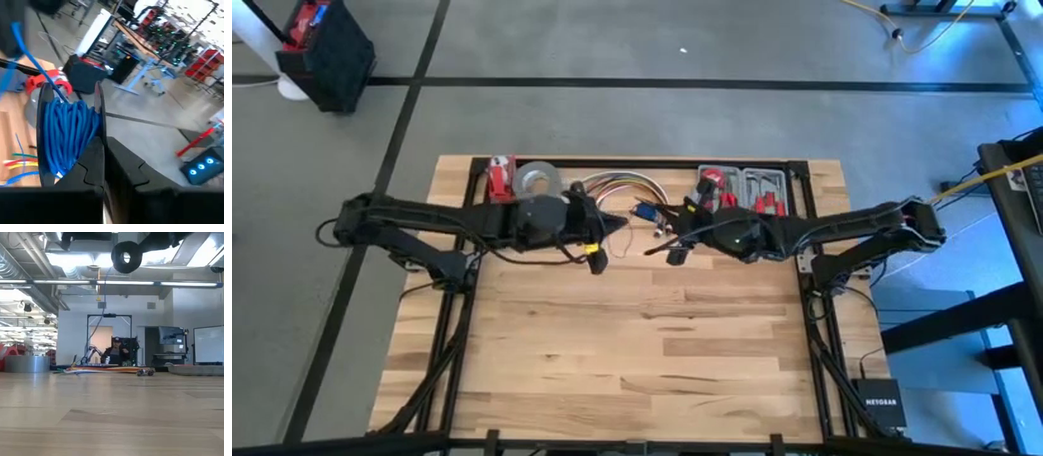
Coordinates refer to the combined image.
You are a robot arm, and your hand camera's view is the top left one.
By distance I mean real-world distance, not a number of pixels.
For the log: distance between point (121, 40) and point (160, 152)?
205 centimetres

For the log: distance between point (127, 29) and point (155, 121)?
162 centimetres

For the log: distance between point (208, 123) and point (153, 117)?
259 centimetres

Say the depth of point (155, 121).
355 centimetres

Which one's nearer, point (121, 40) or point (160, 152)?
Point (160, 152)

